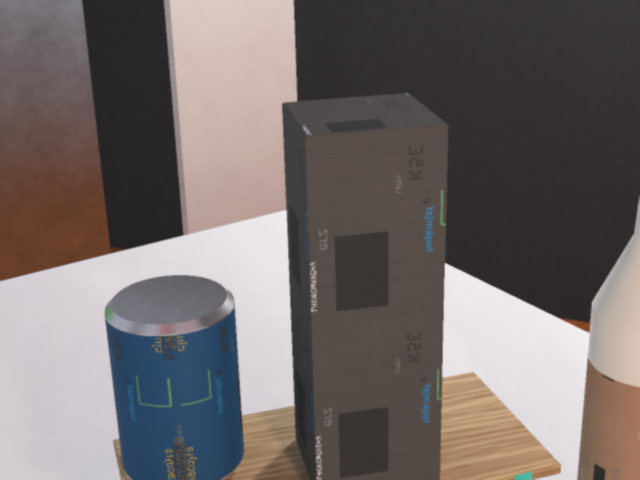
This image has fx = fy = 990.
- Which has the larger depth value, the box near [366, 284] or the point at [418, 98]?
= point at [418, 98]
- Range to the can near [176, 378]? (Unit: mm) Leave out the unit.
= 544
- What's the front-to-back distance from the point at [31, 54] to the point at [452, 61], relative to the camera? (Unit: mm) Leave out the unit.
= 676
- Please determine how far apart the box near [366, 284] and the can near [176, 378] are. (Unit: mm) Leave out the unit.
= 118
- How far from the camera would you say the point at [343, 371] is? (Unit: mm) Leave out the unit.
= 536
